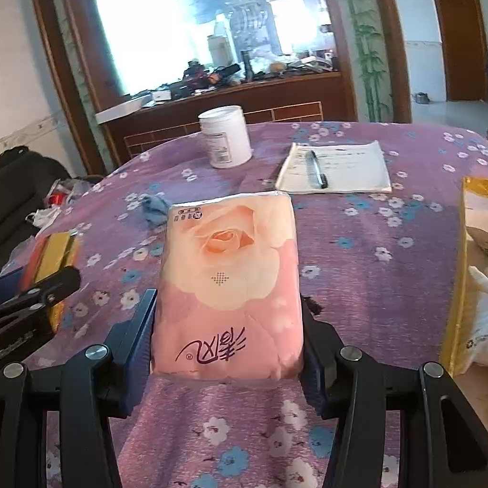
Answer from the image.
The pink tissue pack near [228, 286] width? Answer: The real-world width of the pink tissue pack near [228, 286] is close to 5.0cm.
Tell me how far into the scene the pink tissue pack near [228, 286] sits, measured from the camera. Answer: Seen from the camera, the pink tissue pack near [228, 286] lies at a depth of 9.8cm.
